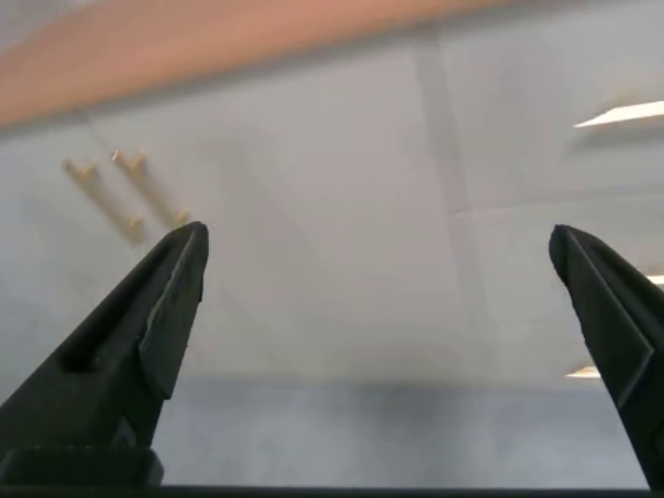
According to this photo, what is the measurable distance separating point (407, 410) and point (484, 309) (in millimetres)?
348

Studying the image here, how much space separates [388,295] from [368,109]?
12.24 inches

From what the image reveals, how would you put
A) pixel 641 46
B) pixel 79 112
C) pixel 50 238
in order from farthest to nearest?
pixel 50 238 → pixel 79 112 → pixel 641 46

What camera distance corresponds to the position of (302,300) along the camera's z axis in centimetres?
73.2

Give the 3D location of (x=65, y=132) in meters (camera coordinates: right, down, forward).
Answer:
(-0.319, -0.140, 0.553)

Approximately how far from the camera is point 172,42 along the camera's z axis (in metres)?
0.529

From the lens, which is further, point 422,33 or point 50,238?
point 50,238

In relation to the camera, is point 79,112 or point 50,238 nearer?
point 79,112

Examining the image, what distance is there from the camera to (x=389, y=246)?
0.606 meters

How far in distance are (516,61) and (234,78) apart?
0.885ft

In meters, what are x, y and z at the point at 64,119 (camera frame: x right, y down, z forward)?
(-0.311, -0.151, 0.537)

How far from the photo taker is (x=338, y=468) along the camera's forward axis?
0.882 m

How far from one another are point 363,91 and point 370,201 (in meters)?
0.144

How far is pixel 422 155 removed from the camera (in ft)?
1.608

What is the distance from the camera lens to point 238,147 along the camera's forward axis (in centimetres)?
52.5

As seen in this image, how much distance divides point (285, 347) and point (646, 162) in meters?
0.642

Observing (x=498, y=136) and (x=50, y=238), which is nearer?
(x=498, y=136)

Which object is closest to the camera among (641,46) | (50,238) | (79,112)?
(641,46)

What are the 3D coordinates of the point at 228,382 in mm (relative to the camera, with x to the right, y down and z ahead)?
(-253, 330, 1130)

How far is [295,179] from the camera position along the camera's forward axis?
21.49 inches

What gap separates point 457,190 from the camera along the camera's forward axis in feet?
1.690

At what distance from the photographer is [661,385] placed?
0.082 meters

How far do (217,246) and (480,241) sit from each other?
1.214ft
